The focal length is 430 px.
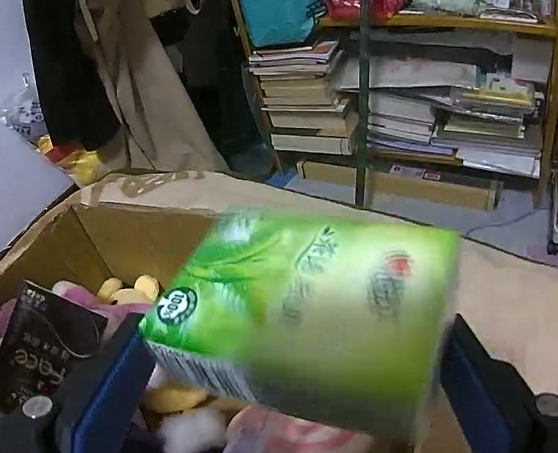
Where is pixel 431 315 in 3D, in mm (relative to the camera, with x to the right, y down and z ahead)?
(33, 20, 88)

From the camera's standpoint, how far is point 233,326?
3.86 inches

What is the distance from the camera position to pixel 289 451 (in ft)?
0.522

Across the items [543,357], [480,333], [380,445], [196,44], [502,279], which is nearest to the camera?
[380,445]

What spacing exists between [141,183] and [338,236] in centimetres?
45.3

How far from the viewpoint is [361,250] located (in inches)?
3.97

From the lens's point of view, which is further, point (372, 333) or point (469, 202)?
point (469, 202)

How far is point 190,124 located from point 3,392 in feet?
3.061

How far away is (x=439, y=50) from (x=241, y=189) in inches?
23.99

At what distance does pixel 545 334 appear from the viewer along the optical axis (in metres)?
0.244

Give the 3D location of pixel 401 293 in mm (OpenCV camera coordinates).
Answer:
(27, 15, 92)

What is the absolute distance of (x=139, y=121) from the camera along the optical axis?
3.428 ft

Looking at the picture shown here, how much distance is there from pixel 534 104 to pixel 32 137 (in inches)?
47.15

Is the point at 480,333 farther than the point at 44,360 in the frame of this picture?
Yes

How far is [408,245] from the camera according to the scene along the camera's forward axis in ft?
0.322

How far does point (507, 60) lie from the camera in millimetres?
766

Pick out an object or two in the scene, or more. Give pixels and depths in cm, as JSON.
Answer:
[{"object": "round cushion", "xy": [331, 439], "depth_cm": 15.9}, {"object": "tissue pack", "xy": [311, 315], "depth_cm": 9.5}]

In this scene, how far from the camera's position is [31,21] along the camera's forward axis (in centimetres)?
78.3
